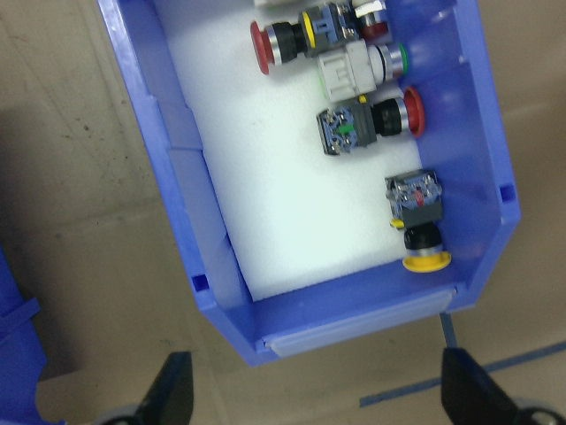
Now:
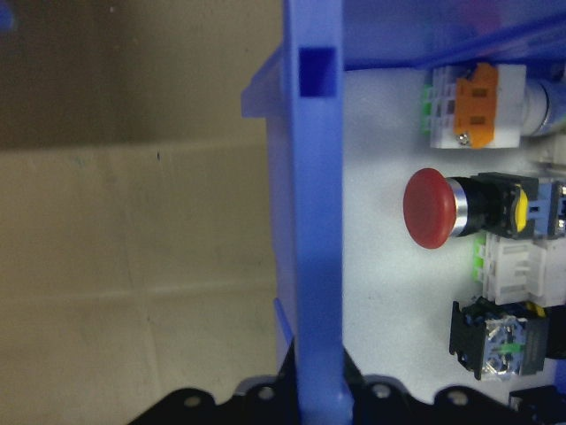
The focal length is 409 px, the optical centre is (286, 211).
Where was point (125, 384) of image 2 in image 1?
out of view
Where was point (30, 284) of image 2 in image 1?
out of view
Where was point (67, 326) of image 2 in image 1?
out of view
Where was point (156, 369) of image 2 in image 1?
out of view
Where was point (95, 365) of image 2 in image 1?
out of view
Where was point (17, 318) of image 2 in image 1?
out of view
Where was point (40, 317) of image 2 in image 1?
out of view
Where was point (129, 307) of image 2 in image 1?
out of view
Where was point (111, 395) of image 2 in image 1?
out of view
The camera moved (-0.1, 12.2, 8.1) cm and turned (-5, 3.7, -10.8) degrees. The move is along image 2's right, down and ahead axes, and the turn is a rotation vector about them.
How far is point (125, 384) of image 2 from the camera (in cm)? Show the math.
In image 1: out of view, so can't triangulate
Depth ≈ 35.9 cm
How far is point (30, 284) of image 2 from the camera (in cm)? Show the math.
In image 1: out of view, so can't triangulate
Depth ≈ 33.1 cm
